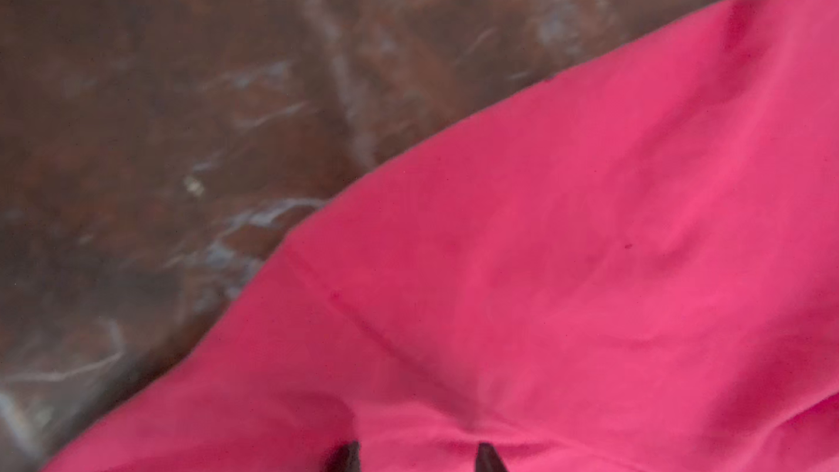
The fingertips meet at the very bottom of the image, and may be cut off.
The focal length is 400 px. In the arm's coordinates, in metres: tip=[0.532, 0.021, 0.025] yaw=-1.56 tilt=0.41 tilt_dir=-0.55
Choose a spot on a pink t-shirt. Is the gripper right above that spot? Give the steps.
Pink t-shirt: at (654, 282)
Spot straight below the gripper: (405, 448)
Gap right in the image ≈ 0.068 m
Gap up in the image ≈ 0.038 m
Image right, in the arm's axes = (cos(yaw), sin(yaw)) = (cos(-1.56), sin(-1.56)) = (0.011, -1.000)
Image up, in the arm's axes = (-sin(yaw), cos(yaw)) = (1.000, 0.011)
Move = gap right × image right + gap up × image up = 0.068 × (0.011, -1.000) + 0.038 × (1.000, 0.011) = (0.039, -0.068) m
Target = tip + move = (0.532, 0.021) + (0.039, -0.068) = (0.571, -0.047) m
Distance to move = √(0.039² + (-0.068)²) = 0.078 m
Lined up (within 0.02 m)? 0.078 ≥ 0.02, so no
